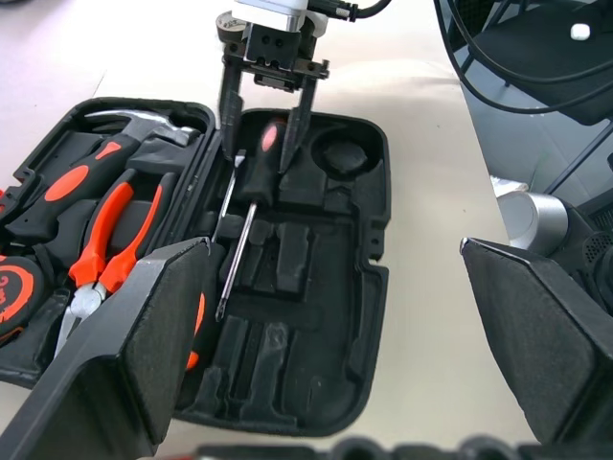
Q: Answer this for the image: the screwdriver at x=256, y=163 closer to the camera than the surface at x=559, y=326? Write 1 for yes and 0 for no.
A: 0
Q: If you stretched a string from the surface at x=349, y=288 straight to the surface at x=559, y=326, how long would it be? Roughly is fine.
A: roughly 0.19 metres
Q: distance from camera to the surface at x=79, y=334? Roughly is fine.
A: About 0.06 metres from the camera.
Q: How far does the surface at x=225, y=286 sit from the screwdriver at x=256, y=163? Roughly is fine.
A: About 0.11 metres, straight-line.
